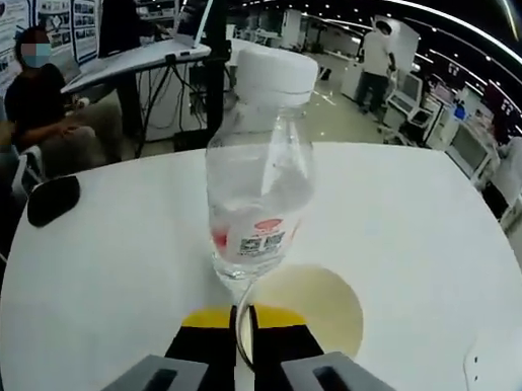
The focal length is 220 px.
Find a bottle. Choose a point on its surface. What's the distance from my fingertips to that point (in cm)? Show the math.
Where the fingertips would meet: at (259, 301), depth ~ 12.8 cm
Bottle: at (259, 159), depth ~ 8.6 cm
Ahead = object depth - fingertip depth = 8.6 - 12.8 = -4.2 cm
Right of the fingertips ~ -0.4 cm
Down from the fingertips ~ -7.8 cm
Straight-line distance = sqrt(ahead**2 + right**2 + down**2) = sqrt((-4.2)**2 + (-0.4)**2 + (-7.8)**2) = 8.9 cm
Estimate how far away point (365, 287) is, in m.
0.191
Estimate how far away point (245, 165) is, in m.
0.089
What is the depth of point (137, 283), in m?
0.178
